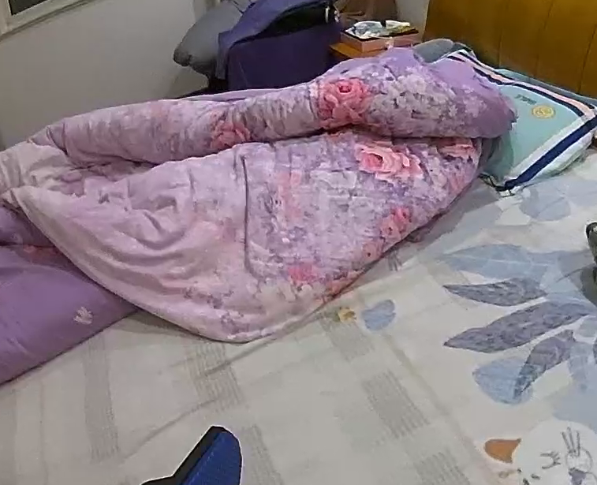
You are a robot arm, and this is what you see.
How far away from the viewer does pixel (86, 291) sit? Close to 87.1 cm.
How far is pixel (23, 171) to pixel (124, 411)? Looks like 84.4 cm.
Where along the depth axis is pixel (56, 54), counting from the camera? It's 258.3 cm away.
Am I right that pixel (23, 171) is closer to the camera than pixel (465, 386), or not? No.
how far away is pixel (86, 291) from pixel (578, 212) Around 102.8 cm.
